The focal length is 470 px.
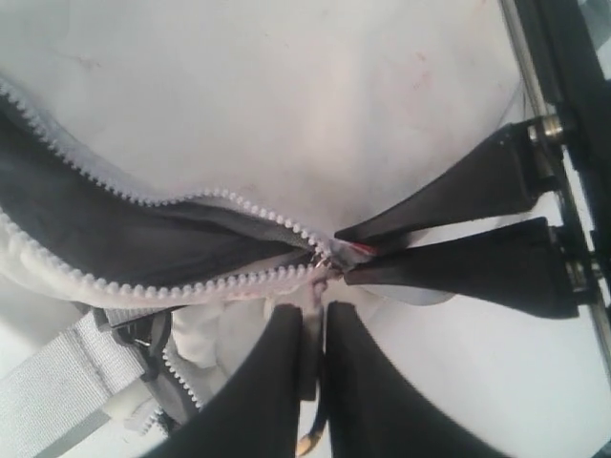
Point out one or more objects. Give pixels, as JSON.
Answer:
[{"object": "black buckle", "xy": [144, 329]}, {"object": "teeth", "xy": [144, 197]}]

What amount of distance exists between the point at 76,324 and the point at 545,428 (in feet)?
1.134

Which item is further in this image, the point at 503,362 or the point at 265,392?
the point at 503,362

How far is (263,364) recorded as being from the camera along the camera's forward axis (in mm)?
85

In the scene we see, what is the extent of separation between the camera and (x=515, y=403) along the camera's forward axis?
0.361 m

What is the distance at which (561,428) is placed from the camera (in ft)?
1.215

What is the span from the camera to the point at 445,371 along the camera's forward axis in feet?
1.136

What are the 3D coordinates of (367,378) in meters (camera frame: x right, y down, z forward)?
(0.011, 0.029, 0.081)

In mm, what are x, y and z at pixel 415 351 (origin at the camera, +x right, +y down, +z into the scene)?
(80, 103, 339)

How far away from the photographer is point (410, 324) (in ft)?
1.110

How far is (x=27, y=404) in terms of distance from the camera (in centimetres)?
23.5

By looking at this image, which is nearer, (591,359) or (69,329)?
(69,329)

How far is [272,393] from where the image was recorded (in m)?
0.077

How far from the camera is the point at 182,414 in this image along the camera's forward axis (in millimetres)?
241

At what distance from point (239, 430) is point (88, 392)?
0.205m

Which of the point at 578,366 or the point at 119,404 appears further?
the point at 578,366

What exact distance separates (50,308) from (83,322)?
0.040 metres

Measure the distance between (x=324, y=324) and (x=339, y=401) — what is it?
2.9 centimetres
